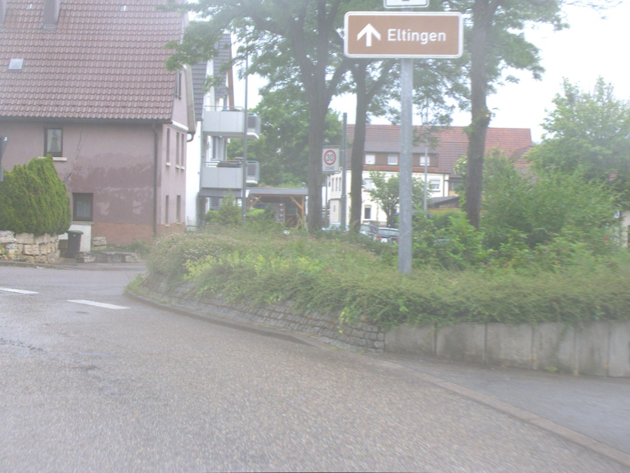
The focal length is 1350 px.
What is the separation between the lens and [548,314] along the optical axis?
13.6m

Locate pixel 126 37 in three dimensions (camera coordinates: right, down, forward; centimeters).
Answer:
(-731, -768, 5228)

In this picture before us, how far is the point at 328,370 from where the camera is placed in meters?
12.2

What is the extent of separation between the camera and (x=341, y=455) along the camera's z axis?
8298mm

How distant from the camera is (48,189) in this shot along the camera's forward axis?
130 feet

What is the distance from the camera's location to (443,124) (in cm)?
3013

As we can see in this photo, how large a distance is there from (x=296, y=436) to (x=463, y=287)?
5572mm

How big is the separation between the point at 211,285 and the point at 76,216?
82.5 feet

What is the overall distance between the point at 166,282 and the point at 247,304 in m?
4.09

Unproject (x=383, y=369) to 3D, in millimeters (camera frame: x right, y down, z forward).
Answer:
(641, 1239, 12665)

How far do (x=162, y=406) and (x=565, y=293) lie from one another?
520cm

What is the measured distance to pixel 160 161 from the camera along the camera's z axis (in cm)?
5002

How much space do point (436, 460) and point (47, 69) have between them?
1780 inches

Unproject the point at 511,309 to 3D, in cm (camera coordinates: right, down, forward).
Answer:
(195, 72, 1345)

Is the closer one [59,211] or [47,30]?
[59,211]

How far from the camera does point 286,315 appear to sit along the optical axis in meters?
15.6

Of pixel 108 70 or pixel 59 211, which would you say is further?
pixel 108 70

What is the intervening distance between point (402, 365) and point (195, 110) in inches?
1751

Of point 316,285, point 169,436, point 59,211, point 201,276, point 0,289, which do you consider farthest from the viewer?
point 59,211

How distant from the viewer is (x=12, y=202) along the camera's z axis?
3852 cm

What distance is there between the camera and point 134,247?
162ft

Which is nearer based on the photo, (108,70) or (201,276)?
(201,276)

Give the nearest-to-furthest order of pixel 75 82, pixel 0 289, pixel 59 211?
pixel 0 289 → pixel 59 211 → pixel 75 82
